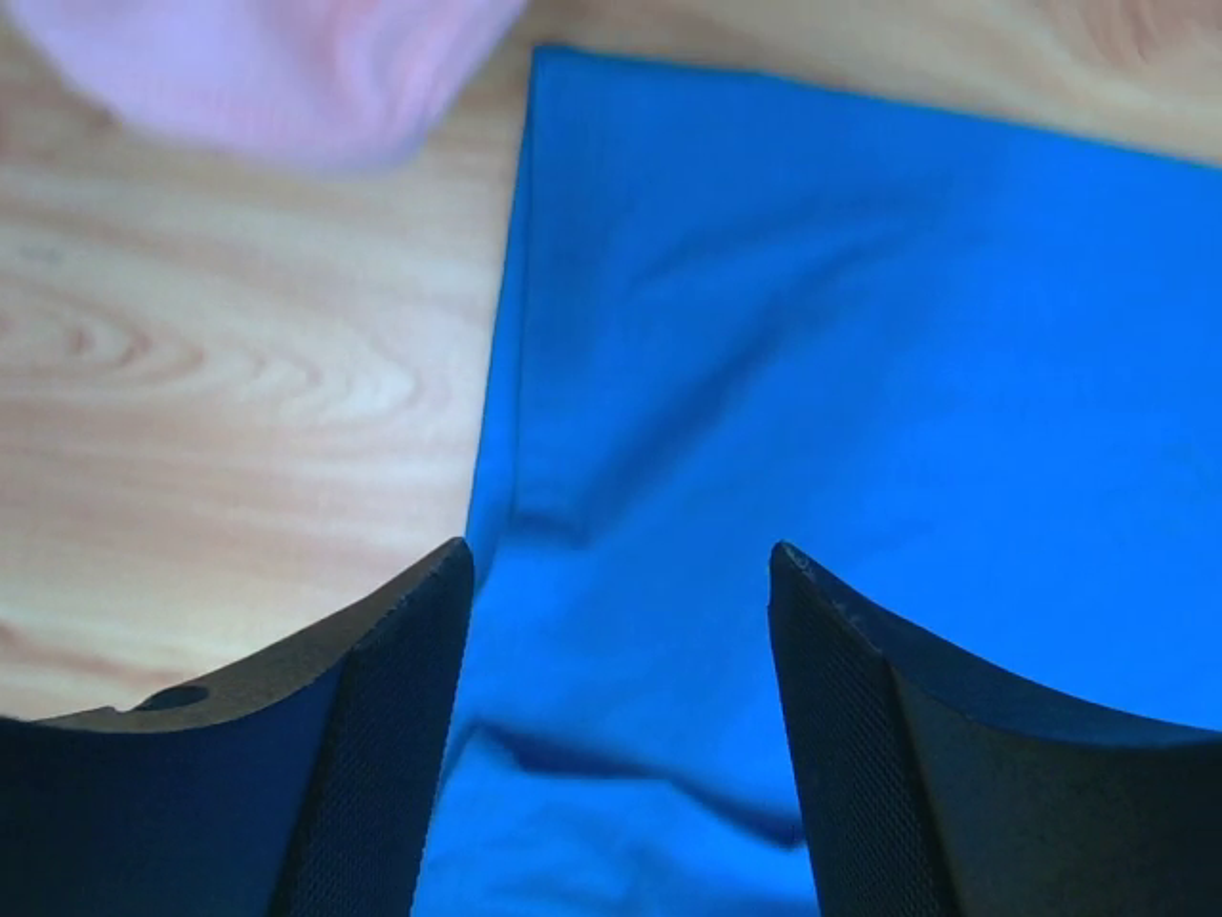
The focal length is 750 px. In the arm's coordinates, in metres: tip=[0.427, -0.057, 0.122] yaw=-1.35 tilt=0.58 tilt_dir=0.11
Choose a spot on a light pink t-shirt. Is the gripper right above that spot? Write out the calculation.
Light pink t-shirt: at (268, 77)
Where the gripper would land: (599, 435)
Gap right in the image ≈ -0.065 m
Gap up in the image ≈ 0.093 m
Image right, in the arm's axes = (cos(yaw), sin(yaw)) = (cos(-1.35), sin(-1.35)) = (0.219, -0.976)
Image up, in the arm's axes = (-sin(yaw), cos(yaw)) = (0.976, 0.219)
Move = gap right × image right + gap up × image up = -0.065 × (0.219, -0.976) + 0.093 × (0.976, 0.219) = (0.077, 0.084) m
New position = tip + move = (0.427, -0.057) + (0.077, 0.084) = (0.504, 0.027) m
Distance to move = √(0.077² + 0.084²) = 0.114 m
Lined up (within 0.02 m)? 0.114 ≥ 0.02, so no
